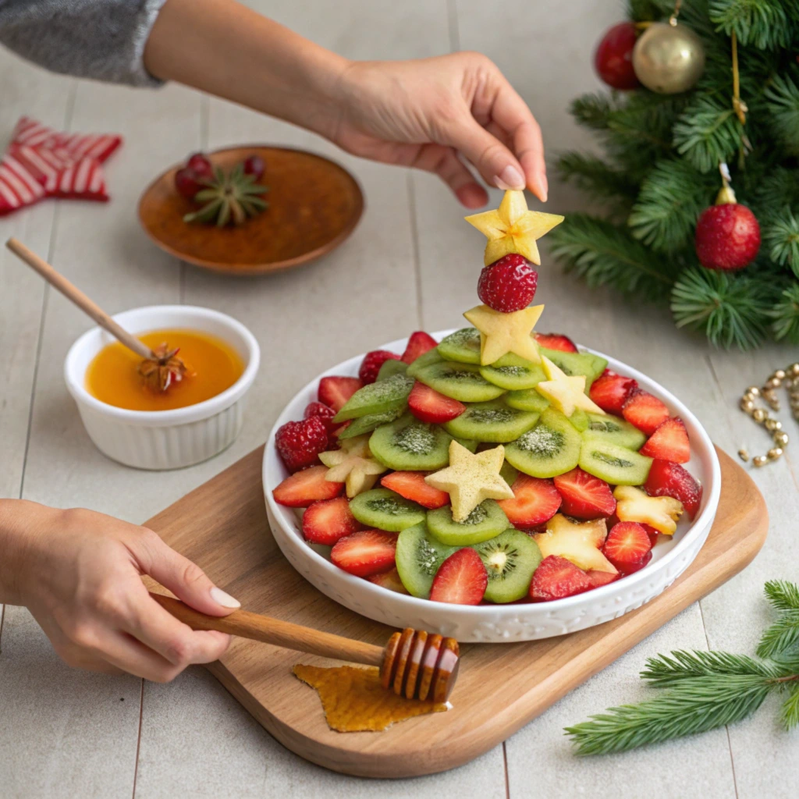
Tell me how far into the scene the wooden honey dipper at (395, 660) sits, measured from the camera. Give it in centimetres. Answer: approx. 77.5 cm
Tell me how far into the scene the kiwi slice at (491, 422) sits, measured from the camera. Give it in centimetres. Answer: approx. 86.4 cm
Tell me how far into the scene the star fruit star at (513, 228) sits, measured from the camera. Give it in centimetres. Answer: approx. 85.7 cm
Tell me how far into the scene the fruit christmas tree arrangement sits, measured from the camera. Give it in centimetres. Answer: approx. 84.8 cm
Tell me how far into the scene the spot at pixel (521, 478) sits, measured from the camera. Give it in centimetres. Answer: approx. 85.8 cm
